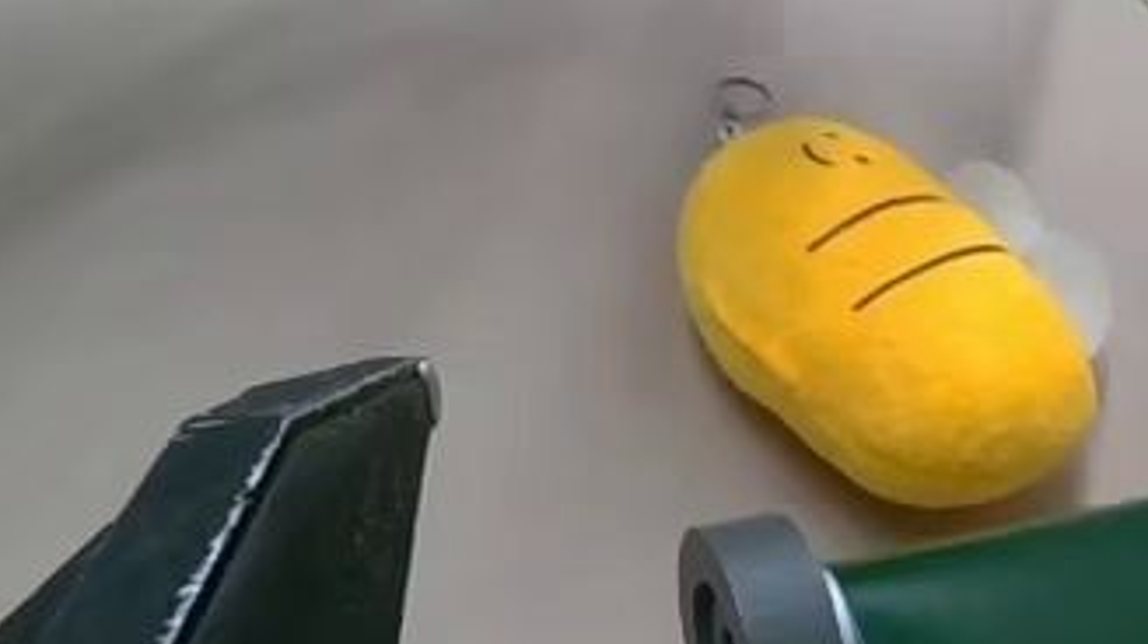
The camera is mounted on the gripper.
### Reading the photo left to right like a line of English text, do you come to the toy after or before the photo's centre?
After

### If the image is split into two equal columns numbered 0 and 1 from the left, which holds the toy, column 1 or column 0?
Column 1

